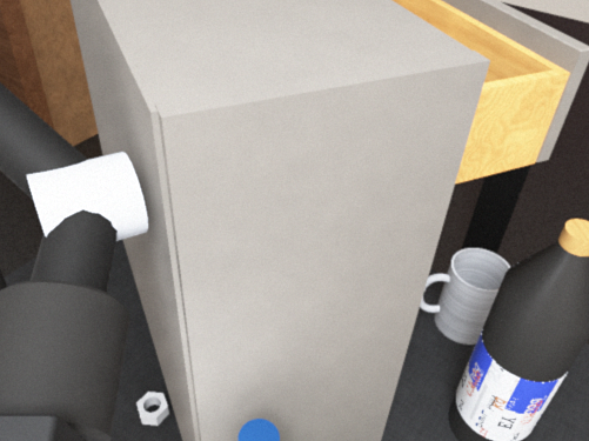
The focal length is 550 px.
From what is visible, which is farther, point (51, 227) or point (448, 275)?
point (448, 275)

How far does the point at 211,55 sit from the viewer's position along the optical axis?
1.037 feet

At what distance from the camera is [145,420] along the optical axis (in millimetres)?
643

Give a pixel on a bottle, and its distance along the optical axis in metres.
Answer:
[528,343], 0.510 metres

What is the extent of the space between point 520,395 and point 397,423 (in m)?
0.165

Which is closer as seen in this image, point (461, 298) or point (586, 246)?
point (586, 246)

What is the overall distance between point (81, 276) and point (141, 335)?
46.9 centimetres

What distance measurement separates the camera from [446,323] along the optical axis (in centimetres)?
75.8

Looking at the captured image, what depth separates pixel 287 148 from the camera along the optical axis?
0.304 m

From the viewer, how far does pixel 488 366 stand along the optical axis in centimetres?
56.3

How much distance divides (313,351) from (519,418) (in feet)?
0.898

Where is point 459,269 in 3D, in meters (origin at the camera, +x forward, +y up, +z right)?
(0.769, -0.068, 0.227)

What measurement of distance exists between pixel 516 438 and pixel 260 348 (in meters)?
0.358

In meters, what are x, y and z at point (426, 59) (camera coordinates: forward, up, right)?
(0.324, 0.095, 0.077)

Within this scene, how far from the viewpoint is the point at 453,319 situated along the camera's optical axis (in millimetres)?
743

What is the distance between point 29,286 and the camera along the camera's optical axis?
276 mm

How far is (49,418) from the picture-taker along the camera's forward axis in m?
0.223
